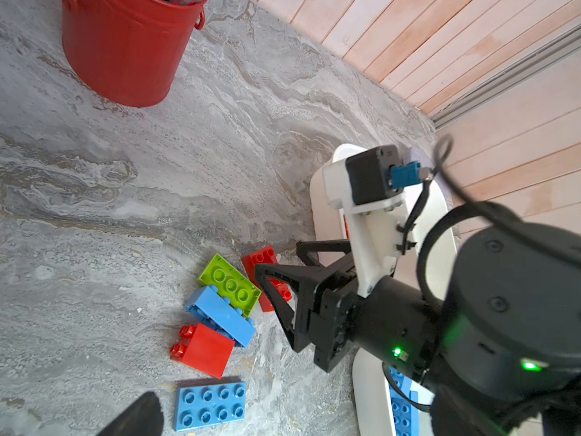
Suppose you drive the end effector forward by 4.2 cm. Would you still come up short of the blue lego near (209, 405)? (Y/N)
Y
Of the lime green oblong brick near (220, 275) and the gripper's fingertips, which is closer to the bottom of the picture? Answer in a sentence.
The gripper's fingertips are closer to the bottom edge than the lime green oblong brick near (220, 275).
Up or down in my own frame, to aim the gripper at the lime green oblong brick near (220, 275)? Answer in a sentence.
To aim directly at the lime green oblong brick near (220, 275), the end effector must shift, in its own frame, down.
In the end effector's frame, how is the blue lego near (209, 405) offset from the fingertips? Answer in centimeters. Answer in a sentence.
In the end effector's own frame, reaching the blue lego near (209, 405) takes a move of 7.5 cm to the left, 14.3 cm down and 10.2 cm forward.
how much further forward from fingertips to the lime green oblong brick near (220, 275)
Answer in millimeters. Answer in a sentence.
In the pointing direction, the distance still to close between the jaws and the lime green oblong brick near (220, 275) is 178 mm.
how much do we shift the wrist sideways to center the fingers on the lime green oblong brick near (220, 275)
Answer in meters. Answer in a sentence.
The arm's lateral step to align the jaws with the lime green oblong brick near (220, 275) is 0.073 m to the left.
